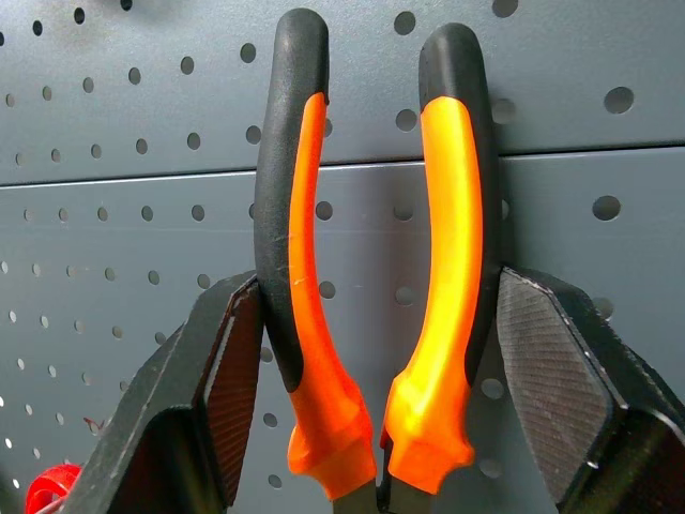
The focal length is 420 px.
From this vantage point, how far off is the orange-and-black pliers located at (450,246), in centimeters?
8.7 cm.

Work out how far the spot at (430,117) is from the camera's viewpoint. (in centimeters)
9.1 cm.

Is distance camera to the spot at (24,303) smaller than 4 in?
No.

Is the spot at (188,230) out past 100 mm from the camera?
Yes.

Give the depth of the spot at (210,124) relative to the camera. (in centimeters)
15.5 cm.

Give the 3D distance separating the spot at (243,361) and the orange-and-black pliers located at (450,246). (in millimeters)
46 mm.

